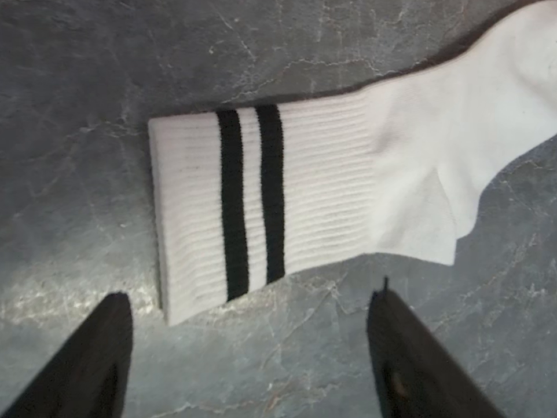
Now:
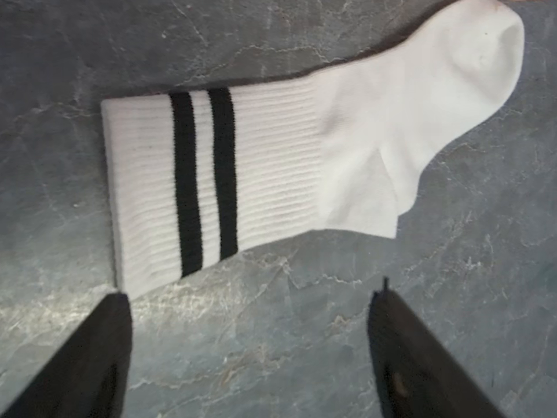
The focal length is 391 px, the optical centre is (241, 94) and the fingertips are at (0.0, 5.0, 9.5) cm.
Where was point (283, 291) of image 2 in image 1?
[331, 317]
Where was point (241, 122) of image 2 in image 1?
[289, 140]
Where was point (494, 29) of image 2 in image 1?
out of view
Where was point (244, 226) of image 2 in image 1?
[292, 249]
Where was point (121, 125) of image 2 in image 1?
[168, 145]
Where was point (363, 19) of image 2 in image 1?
[420, 28]
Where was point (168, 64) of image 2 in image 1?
[215, 80]
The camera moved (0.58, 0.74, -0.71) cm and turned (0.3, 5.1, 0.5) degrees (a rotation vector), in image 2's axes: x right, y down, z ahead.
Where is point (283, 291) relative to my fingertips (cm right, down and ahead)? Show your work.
Same point in image 1: (331, 317)
Lens distortion: small
With the camera's turn undone = (331, 317) rotated by (-0.3, -5.1, -0.5) degrees = (297, 315)
Disparity in y = 315 - 291 = 24 px
Pixels from centre = 315 - 94 = 221 px
Depth = (focal length × move down - pixels from centre × move ahead) / disparity = (391 × 0.74 - 221 × (-0.71)) / 24 = (289.34 - (-156.91)) / 24 = 446.25 / 24 = 18.6 cm
Right of the camera ≈ 2.0 cm
Down from the camera ≈ 8.8 cm
Offset = (right, down, depth) - fingertips = (2.0, 8.8, 18.6) - (0.0, 5.0, 9.5) = (2.0, 3.8, 9.1) cm
Is that point where the fingertips would close? no
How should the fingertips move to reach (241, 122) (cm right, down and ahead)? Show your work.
Same point in image 1: (289, 140)
Lens distortion: small
With the camera's turn undone = (289, 140) rotated by (-0.3, -5.1, -0.5) degrees = (254, 141)
Disparity in y = 141 - 122 = 19 px
Pixels from centre = 141 - 94 = 47 px
Depth = (focal length × move down - pixels from centre × move ahead) / disparity = (391 × 0.74 - 47 × (-0.71)) / 19 = (289.34 - (-33.37)) / 19 = 322.71 / 19 = 17.0 cm
Right of the camera = (x - centre x) × depth / focal length = (241 - 241) × 17.0 / 391 = 0.0 cm
Down from the camera = (y - centre y) × depth / focal length = (122 - 94) × 17.0 / 391 = 1.2 cm
Offset = (right, down, depth) - fingertips = (0.0, 1.2, 17.0) - (0.0, 5.0, 9.5) = (0.0, -3.8, 7.5) cm
Is that point where the fingertips would close? no
